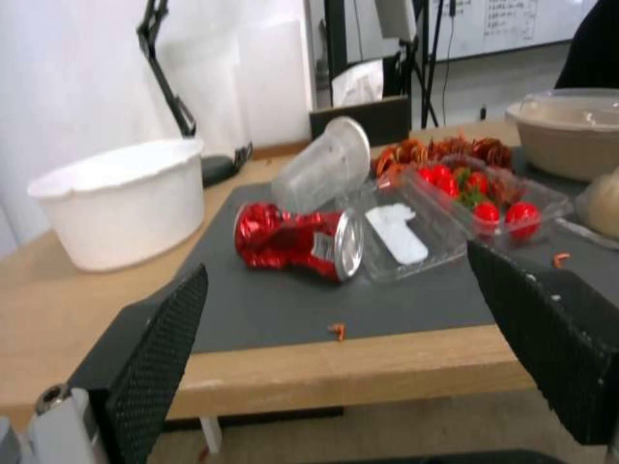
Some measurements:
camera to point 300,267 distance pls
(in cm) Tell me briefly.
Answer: Point 300,267 has a depth from the camera of 34.6 centimeters.
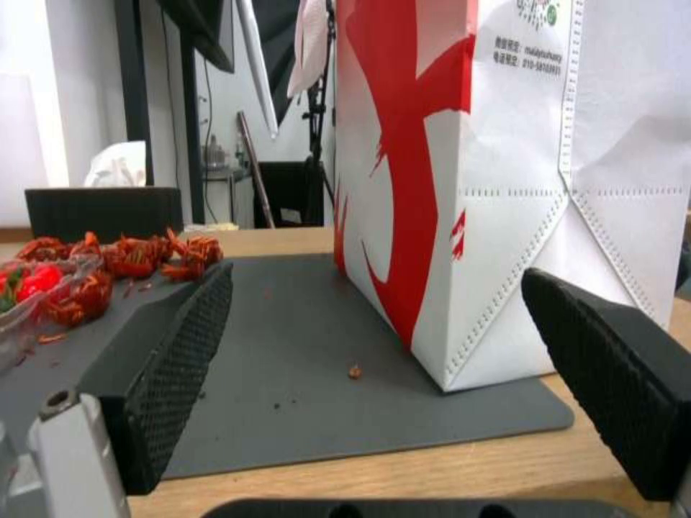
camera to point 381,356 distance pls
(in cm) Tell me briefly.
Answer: Point 381,356 has a depth from the camera of 25.9 centimeters.
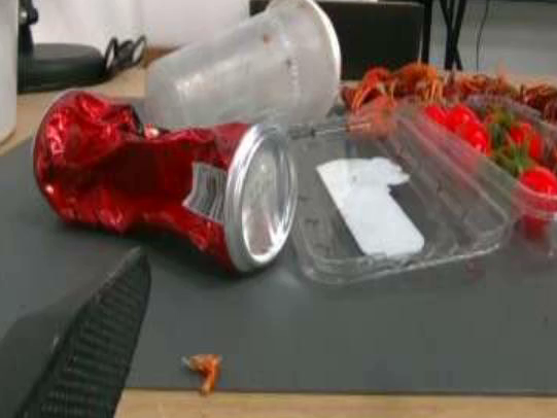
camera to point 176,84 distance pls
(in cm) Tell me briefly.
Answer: Point 176,84 has a depth from the camera of 34.3 centimeters.
